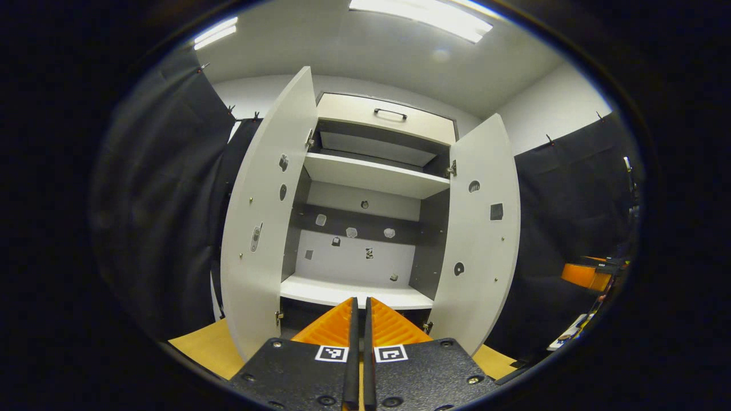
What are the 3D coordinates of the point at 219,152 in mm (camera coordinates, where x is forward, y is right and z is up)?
(636, -693, 300)

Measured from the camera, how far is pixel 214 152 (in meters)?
0.61

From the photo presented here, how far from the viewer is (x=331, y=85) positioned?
3.608 ft

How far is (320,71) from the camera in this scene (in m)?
1.08

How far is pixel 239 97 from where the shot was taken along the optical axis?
898 mm

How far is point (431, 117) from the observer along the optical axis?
326 mm

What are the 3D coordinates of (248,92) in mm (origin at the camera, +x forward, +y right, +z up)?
(915, -882, 1001)

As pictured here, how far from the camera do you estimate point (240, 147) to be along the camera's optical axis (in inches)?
29.15

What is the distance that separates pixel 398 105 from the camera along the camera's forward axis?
1.076 feet

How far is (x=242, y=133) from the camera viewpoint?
743mm
